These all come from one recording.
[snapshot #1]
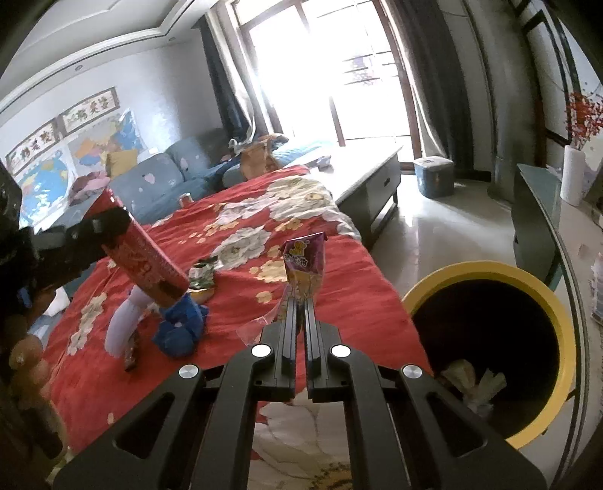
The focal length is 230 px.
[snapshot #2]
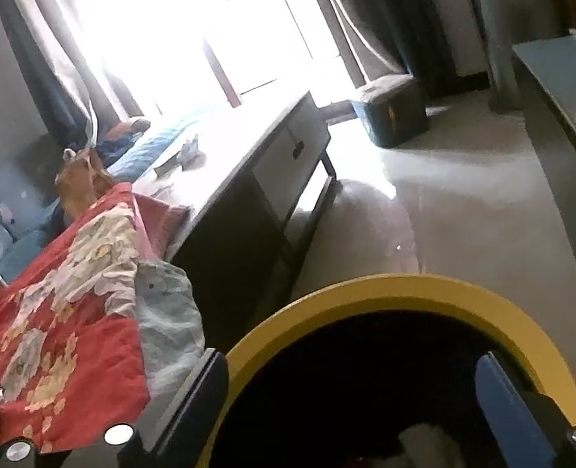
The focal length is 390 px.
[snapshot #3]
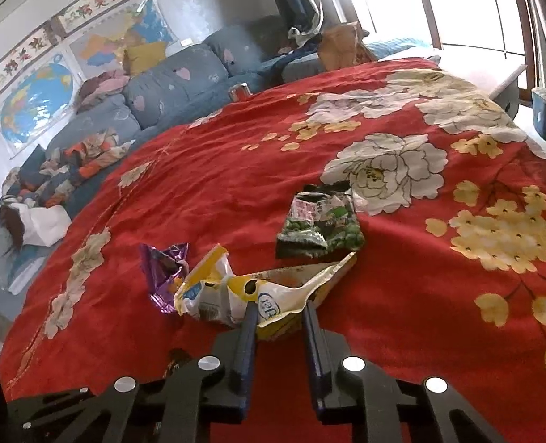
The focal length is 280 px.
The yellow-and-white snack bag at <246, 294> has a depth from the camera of thirteen centimetres.
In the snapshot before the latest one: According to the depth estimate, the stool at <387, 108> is one hundred fifty-two centimetres from the camera.
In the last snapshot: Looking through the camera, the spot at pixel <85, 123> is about one hundred eighty-six centimetres away.
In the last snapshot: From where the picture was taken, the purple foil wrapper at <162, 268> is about nineteen centimetres away.
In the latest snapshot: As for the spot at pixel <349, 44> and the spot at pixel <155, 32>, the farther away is the spot at pixel <155, 32>.
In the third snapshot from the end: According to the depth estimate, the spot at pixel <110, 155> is one hundred ninety-two centimetres from the camera.
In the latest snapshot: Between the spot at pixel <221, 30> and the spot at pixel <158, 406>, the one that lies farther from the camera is the spot at pixel <221, 30>.
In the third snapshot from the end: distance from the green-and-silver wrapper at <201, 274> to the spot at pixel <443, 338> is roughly forty centimetres
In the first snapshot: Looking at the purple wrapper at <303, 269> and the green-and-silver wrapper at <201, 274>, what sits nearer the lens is the purple wrapper.
